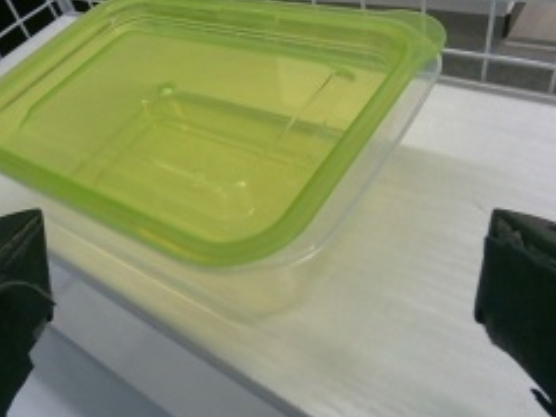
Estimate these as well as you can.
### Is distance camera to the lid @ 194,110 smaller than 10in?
yes

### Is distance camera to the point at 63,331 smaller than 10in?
no

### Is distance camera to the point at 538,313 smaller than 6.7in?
yes

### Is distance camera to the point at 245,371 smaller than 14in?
yes

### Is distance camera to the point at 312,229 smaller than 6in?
yes

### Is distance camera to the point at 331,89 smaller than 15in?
yes

